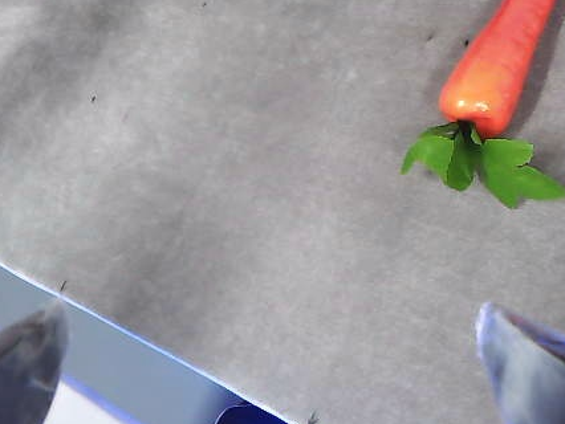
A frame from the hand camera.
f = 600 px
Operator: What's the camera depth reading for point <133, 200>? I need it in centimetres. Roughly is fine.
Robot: Around 45 cm.
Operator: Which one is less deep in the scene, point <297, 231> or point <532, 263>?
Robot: The nearer one is point <532, 263>.
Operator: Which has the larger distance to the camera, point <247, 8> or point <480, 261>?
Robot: My answer is point <247, 8>.
